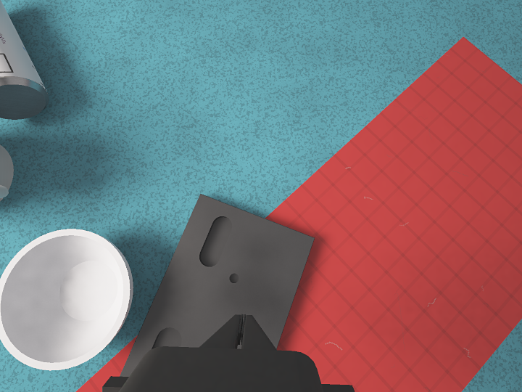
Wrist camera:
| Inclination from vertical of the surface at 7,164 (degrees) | 6 |
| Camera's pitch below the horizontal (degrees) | 78 |
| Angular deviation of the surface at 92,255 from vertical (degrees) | 47 |
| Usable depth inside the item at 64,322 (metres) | 0.03 |
